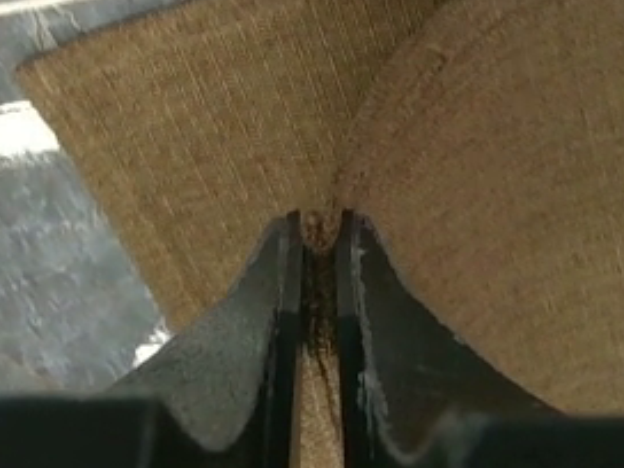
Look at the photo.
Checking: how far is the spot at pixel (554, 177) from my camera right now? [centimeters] 19.6 centimeters
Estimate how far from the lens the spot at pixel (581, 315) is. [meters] 0.217 meters
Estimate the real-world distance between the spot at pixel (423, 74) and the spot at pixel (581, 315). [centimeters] 7.8 centimeters
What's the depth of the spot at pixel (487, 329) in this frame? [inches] 8.4 inches
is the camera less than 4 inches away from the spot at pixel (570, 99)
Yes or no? no
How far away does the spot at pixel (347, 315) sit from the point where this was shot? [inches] 4.1 inches
